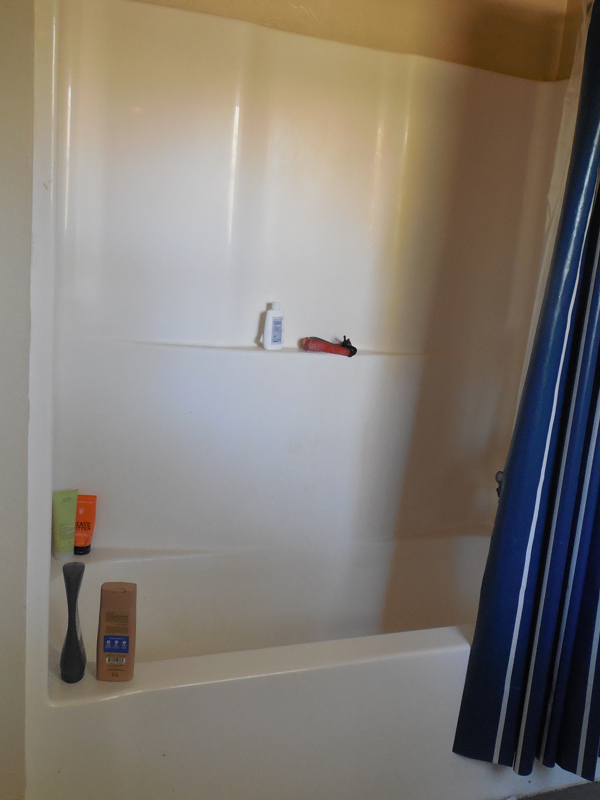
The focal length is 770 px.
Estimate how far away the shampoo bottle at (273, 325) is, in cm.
213.2
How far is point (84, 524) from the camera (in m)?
2.071
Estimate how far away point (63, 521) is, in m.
2.032
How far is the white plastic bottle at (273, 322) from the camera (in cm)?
213.2
